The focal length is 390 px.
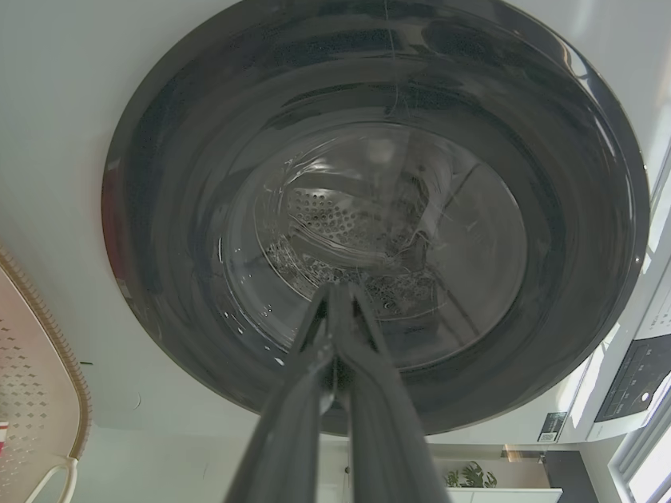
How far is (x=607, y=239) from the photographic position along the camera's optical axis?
0.317 m

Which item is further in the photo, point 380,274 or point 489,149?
point 380,274

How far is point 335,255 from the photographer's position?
0.432m

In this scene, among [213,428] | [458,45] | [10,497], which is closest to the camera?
[458,45]

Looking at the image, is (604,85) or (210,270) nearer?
(604,85)

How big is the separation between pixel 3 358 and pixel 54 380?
56mm

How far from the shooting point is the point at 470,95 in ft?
0.941

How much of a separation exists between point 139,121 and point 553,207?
34.3 centimetres

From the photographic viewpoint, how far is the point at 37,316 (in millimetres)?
386

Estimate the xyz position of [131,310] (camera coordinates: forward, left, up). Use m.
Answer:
(0.402, 0.215, -0.062)

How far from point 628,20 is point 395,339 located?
1.186ft

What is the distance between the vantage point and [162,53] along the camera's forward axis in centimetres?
31.2

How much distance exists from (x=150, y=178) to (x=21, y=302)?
0.200 meters

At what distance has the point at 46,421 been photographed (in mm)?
429

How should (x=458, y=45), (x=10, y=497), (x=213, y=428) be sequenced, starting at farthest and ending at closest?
1. (x=213, y=428)
2. (x=10, y=497)
3. (x=458, y=45)

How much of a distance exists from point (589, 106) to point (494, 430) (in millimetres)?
412

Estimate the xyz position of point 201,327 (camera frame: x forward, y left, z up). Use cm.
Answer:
(42.0, 14.6, -8.4)

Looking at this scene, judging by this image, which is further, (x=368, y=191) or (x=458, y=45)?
(x=368, y=191)

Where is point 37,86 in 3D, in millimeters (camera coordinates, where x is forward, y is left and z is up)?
(331, 254, 142)

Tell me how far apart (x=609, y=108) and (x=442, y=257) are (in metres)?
0.188

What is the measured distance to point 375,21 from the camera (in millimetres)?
275

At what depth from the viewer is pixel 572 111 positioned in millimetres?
286

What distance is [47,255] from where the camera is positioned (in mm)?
412
